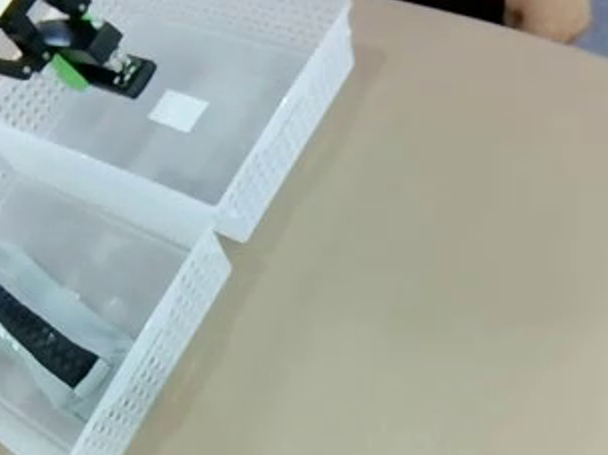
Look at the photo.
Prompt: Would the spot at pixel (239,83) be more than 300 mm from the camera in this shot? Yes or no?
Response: yes

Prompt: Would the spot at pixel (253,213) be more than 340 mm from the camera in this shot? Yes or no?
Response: yes

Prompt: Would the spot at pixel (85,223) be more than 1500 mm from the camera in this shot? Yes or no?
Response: no

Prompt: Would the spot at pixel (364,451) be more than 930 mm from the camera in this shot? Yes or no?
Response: no

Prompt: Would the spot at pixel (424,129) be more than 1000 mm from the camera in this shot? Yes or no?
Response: no

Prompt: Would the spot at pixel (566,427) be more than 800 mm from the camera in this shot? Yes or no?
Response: no

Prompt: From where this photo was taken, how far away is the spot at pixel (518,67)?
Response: 590 mm

